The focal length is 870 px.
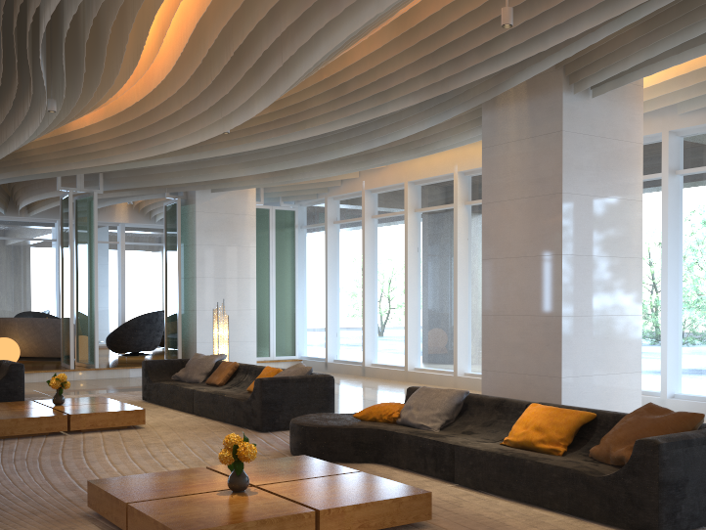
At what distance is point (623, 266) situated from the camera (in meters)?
9.17

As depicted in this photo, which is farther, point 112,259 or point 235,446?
point 112,259

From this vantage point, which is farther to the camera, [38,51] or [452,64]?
[38,51]

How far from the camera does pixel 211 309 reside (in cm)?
1693

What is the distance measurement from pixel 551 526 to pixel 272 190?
1366cm

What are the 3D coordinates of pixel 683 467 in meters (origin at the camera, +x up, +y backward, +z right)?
(-1.19, -4.91, 1.93)

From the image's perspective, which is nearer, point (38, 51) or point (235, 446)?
point (235, 446)

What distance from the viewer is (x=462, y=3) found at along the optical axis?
7516 millimetres

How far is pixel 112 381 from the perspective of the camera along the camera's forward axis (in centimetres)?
1551

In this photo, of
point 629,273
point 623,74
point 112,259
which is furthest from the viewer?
point 112,259

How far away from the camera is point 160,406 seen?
11.6 m

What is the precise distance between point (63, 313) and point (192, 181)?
369cm

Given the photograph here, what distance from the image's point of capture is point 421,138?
40.1 feet

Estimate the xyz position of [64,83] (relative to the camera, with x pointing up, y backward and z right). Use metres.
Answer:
(1.90, -9.55, -3.04)

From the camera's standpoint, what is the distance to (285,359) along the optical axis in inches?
718

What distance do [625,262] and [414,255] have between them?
6308mm

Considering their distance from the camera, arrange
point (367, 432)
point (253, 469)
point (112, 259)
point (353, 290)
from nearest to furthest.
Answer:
1. point (253, 469)
2. point (367, 432)
3. point (353, 290)
4. point (112, 259)

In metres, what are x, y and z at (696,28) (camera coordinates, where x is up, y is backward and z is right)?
(1.87, -6.84, 2.73)

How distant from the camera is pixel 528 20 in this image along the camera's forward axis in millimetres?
7283

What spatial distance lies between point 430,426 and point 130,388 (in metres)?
8.26

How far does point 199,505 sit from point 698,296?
294 inches

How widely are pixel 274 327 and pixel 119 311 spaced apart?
722 cm

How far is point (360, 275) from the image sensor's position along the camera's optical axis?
16842 millimetres
